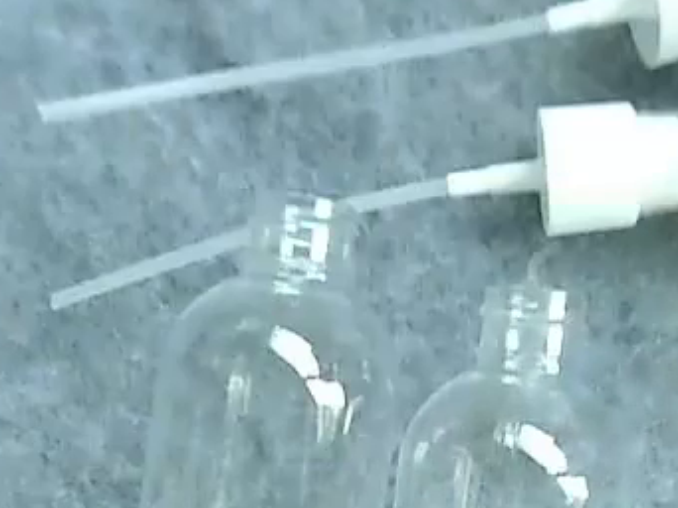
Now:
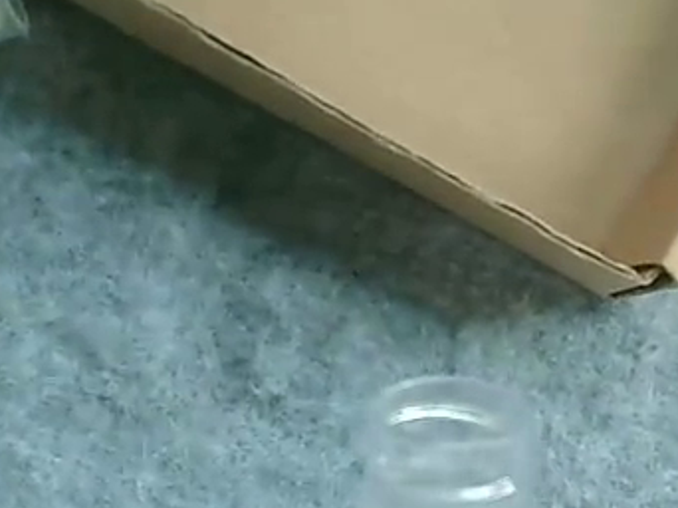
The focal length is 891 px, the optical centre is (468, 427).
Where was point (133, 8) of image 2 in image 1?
out of view
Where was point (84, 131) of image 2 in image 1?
out of view
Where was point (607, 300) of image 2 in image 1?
out of view
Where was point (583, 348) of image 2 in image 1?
out of view
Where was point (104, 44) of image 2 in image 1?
out of view
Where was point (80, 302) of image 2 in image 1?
out of view
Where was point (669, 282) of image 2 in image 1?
out of view
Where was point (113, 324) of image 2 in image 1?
out of view
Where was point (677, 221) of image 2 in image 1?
out of view
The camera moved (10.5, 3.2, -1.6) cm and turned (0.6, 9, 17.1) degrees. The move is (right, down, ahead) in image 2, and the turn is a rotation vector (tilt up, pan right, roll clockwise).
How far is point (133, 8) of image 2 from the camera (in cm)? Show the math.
Same point in image 1: out of view, so can't triangulate
Estimated depth ≈ 16.9 cm
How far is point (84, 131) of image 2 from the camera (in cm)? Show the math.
Same point in image 1: out of view, so can't triangulate
Estimated depth ≈ 19.5 cm
